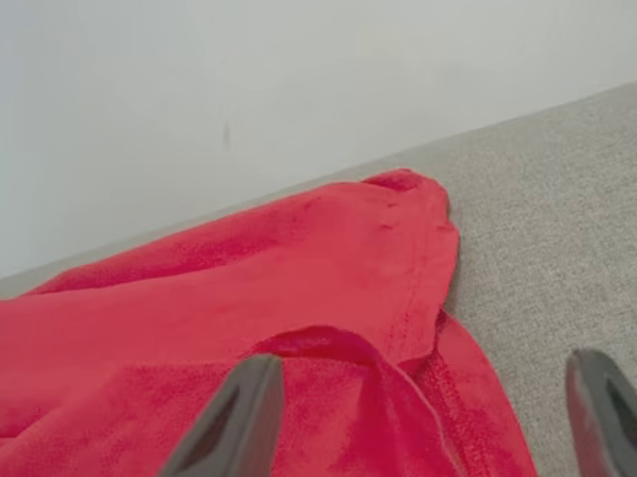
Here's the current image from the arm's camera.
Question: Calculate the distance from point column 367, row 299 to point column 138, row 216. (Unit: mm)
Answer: Around 440 mm, point to point.

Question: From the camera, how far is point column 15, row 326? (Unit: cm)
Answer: Maybe 27.8 cm.

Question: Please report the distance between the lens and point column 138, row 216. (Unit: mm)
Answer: Close to 650 mm.

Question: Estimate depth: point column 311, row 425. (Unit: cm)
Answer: About 18.4 cm.

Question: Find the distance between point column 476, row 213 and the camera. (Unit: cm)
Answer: Close to 30.5 cm.

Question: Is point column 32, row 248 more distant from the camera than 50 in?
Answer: no

